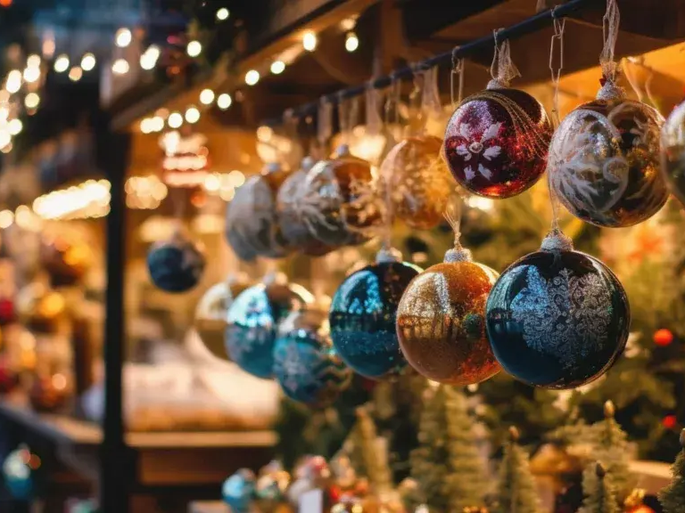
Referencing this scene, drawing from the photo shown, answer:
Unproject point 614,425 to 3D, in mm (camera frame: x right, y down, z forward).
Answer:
(569, 354, 2335)

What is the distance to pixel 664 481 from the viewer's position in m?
2.32

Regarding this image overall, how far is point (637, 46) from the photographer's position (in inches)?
74.2

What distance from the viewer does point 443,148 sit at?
1.79 metres

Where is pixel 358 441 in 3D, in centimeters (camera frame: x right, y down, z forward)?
(5, 55, 331)

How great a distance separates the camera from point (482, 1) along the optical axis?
237 cm

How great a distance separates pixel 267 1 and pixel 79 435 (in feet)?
8.55

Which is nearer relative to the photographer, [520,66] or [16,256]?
[520,66]

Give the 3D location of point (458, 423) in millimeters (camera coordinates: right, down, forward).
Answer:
(289, 418, 2801)

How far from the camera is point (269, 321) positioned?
2.71 m

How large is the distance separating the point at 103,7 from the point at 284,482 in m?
2.24

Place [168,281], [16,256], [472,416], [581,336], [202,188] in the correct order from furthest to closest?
[16,256], [202,188], [168,281], [472,416], [581,336]

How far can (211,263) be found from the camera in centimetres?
617

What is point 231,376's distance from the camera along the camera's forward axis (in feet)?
15.5

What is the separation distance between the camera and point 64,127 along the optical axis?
479 cm

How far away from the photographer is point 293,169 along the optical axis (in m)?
2.83

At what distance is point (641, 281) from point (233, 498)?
1.40 metres

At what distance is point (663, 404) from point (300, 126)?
128 centimetres

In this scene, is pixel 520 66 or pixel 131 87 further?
pixel 131 87

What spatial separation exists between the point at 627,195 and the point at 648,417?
1.18 m

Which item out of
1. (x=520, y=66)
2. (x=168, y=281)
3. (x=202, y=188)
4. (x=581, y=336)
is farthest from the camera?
(x=202, y=188)

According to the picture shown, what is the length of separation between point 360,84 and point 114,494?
2.25 m

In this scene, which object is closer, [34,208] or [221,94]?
[221,94]
